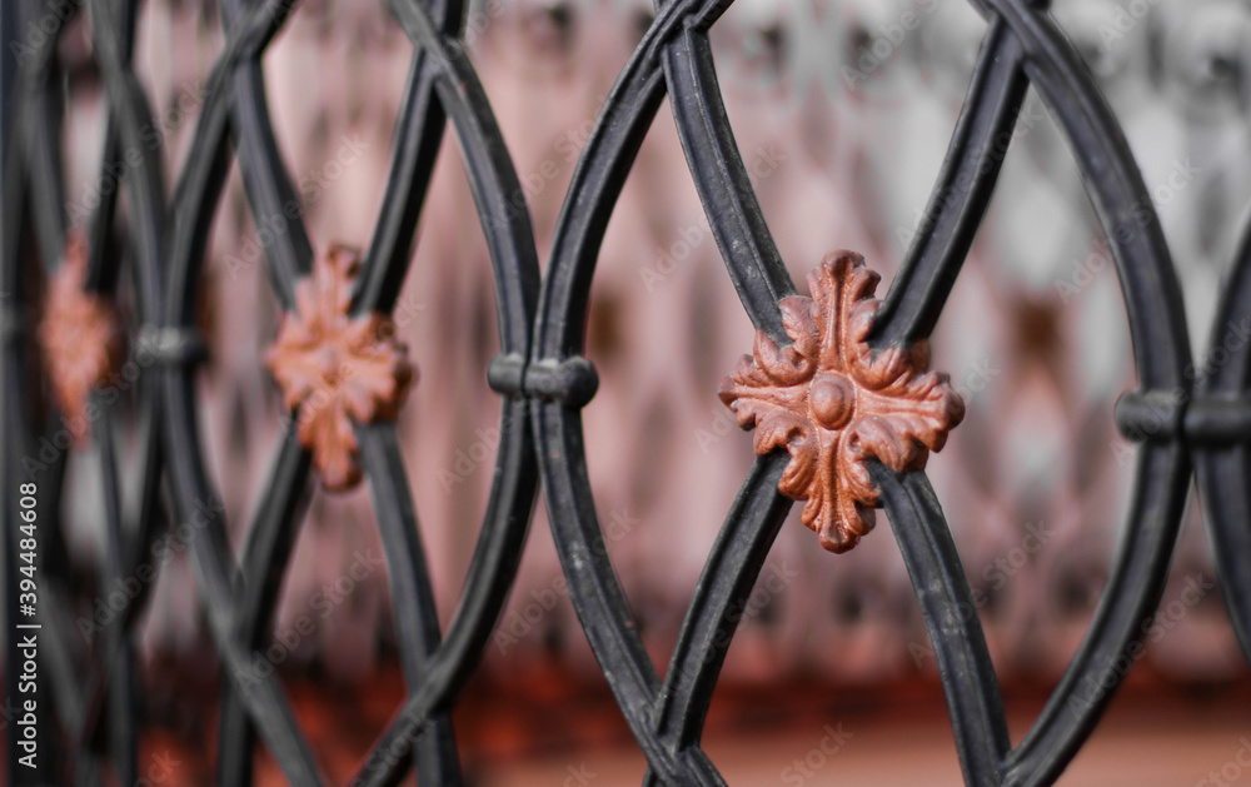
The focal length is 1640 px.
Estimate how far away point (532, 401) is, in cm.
67.4
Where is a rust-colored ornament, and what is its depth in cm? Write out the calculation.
Location: (840, 402)
Opposite edges: (825, 259), (855, 544)
Apparent size = sqrt((855 - 825)**2 + (544 - 259)**2) = 287 px
True size ~ 10.3 cm
Depth = focal length * true size / apparent size = 1640 * 10.3 / 287 = 58.9 cm
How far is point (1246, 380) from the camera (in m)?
0.531
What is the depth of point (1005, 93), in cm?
57.0
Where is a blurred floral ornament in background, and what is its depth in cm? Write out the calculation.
Location: (338, 368)
Opposite edges: (330, 248), (343, 488)
Apparent size = sqrt((343 - 330)**2 + (488 - 248)**2) = 240 px
True size ~ 10.9 cm
Depth = focal length * true size / apparent size = 1640 * 10.9 / 240 = 74.5 cm
